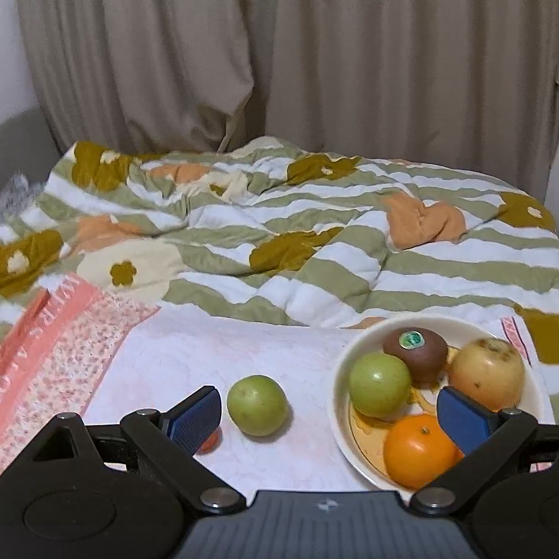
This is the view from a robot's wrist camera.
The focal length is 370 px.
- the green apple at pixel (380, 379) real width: 0.052 m.
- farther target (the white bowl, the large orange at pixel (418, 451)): The white bowl.
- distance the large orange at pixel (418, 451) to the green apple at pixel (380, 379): 0.070 m.
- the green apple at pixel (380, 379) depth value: 0.299 m.
